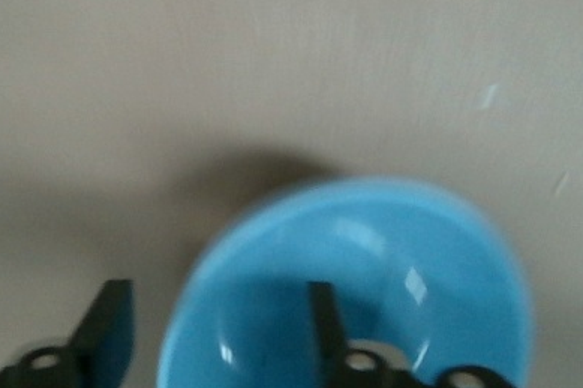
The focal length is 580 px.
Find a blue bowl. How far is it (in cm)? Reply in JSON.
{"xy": [426, 277], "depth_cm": 20.0}
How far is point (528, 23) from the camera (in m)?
0.238
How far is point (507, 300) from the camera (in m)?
0.186
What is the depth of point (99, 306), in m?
0.143
